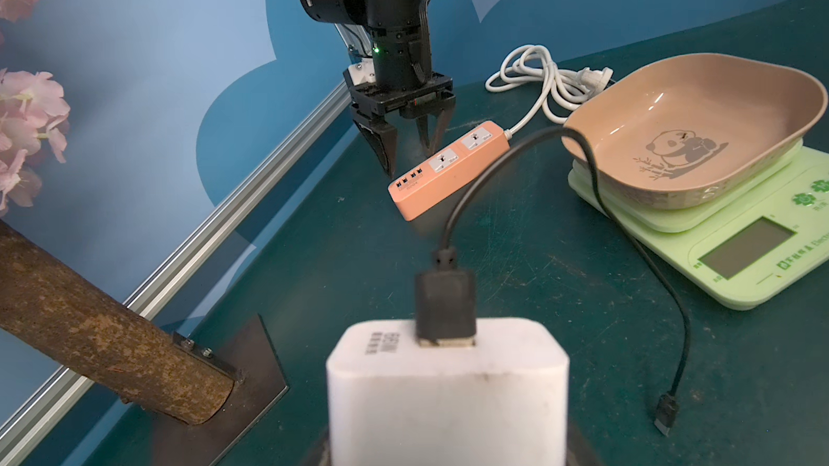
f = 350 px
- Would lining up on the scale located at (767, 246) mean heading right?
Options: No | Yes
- Yes
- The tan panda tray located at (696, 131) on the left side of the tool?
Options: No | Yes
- No
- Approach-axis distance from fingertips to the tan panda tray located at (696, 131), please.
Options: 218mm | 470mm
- 218mm
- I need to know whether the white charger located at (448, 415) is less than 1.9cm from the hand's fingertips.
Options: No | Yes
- No
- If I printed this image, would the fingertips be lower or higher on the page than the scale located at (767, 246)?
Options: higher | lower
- lower
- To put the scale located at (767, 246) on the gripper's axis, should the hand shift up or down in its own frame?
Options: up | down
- down
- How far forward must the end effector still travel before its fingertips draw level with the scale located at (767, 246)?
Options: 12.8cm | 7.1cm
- 12.8cm
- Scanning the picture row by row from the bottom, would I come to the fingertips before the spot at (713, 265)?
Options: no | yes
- yes
